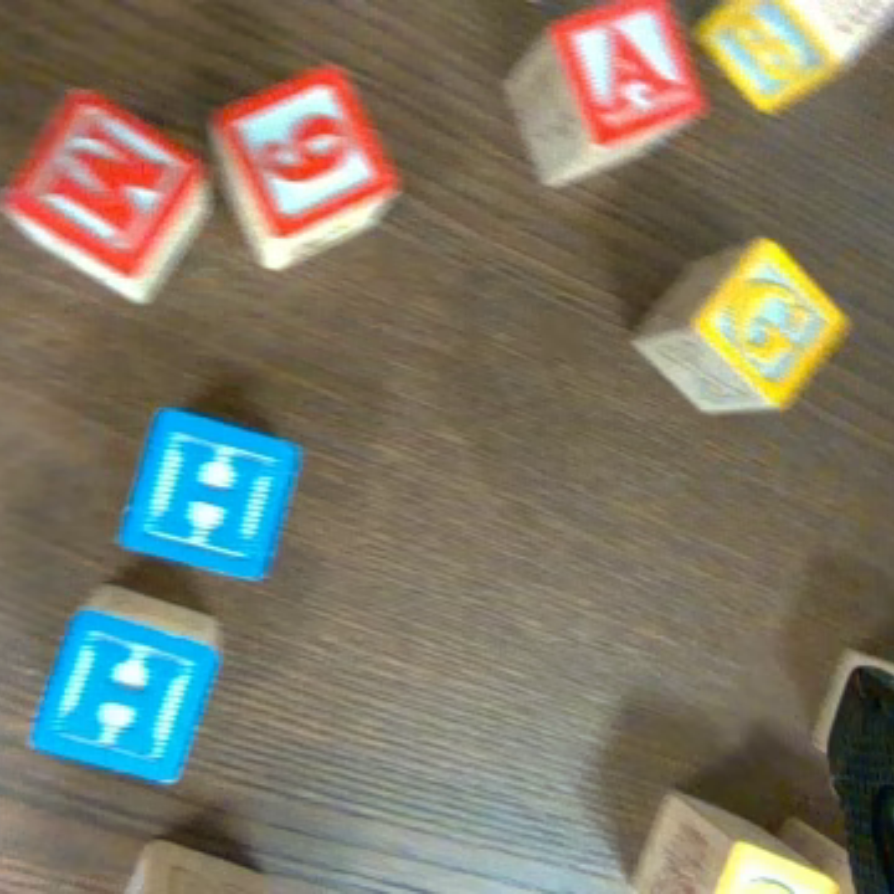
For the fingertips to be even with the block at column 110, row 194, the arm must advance 0.100 metres.
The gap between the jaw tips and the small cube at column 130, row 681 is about 0.088 metres.
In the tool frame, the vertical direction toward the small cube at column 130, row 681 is down.
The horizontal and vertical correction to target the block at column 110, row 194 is 0.055 metres left and 0.046 metres up.
